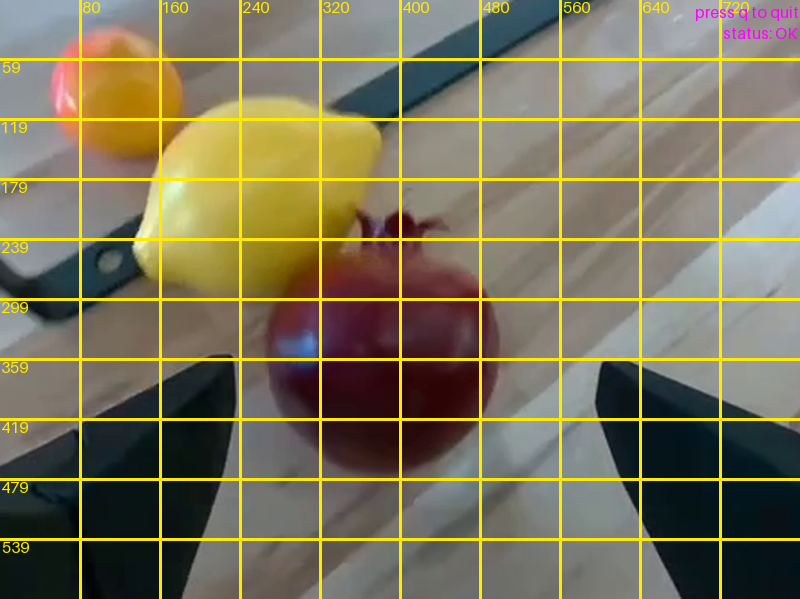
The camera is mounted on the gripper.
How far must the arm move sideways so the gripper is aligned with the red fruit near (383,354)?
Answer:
Around 0.6 centimetres left.
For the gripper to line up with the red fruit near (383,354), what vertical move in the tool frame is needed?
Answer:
0.7 centimetres up in the wrist view.
